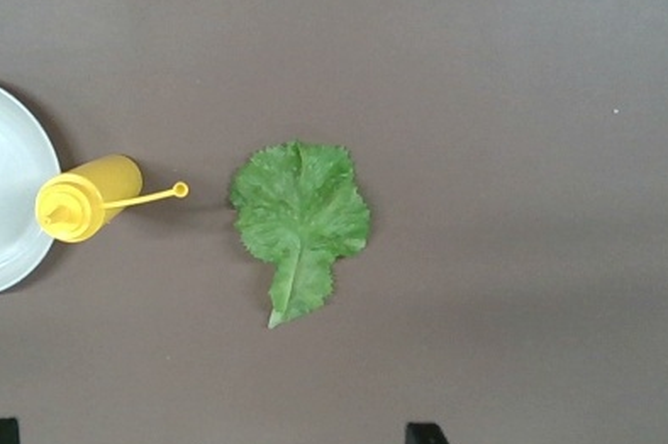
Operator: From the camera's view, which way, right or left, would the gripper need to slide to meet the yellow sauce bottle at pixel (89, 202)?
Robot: left
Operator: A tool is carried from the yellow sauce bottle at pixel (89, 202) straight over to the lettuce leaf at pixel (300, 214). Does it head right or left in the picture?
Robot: right
